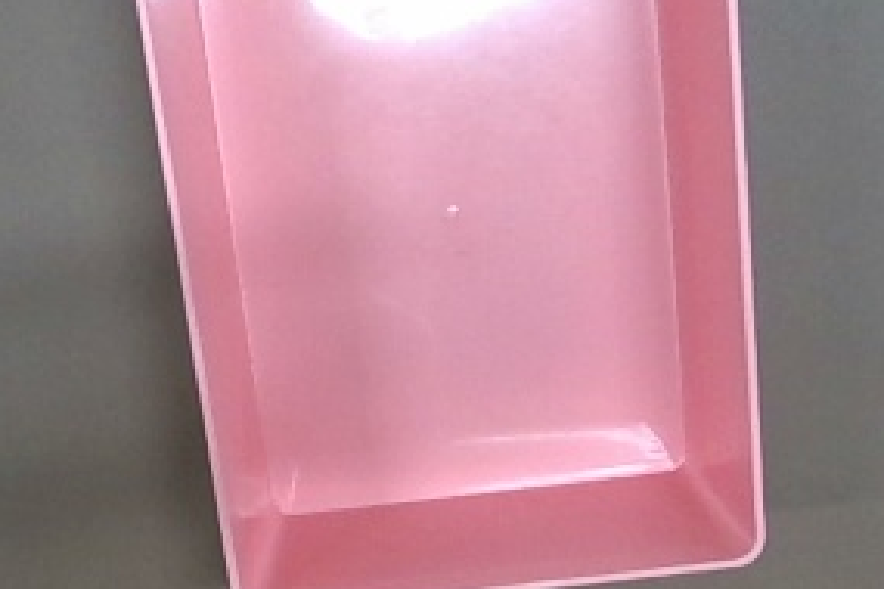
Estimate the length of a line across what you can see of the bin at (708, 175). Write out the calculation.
True span ≈ 24.4 cm
Edges: (176, 259), (746, 186)
Span in the image = sqrt((746 - 176)^2 + (259 - 186)^2) = 575 px
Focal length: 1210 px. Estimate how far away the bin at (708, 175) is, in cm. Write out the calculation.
Depth = focal length * true span / span in the image = 1210 * 24.4 / 575 = 51.3 cm
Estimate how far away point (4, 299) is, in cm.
61.5
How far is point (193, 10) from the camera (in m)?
0.571
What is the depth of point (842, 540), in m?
0.641
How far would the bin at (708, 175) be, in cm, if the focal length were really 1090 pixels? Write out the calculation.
Depth = focal length * true span / span in the image = 1090 * 24.4 / 575 = 46.3 cm
